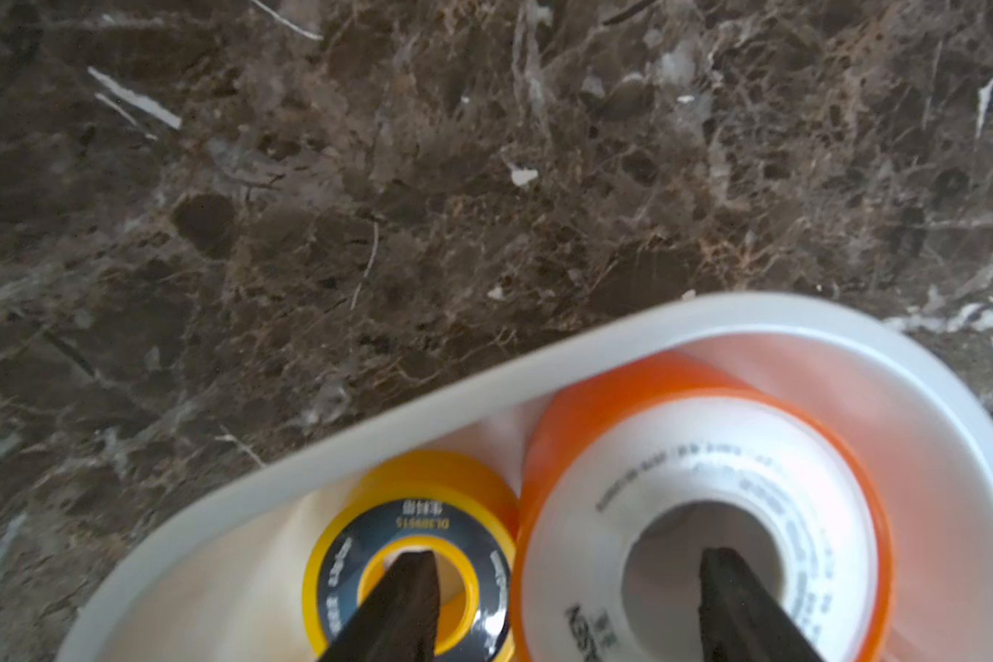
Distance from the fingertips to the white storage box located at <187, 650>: 7.1 cm.
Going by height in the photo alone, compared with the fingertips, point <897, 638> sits lower.
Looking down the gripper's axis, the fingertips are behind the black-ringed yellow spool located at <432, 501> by 2.3 cm.
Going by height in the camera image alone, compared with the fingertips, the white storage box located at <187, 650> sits lower.
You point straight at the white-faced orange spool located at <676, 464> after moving 2.0 cm right and 2.3 cm up.
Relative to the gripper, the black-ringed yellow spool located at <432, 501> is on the left.
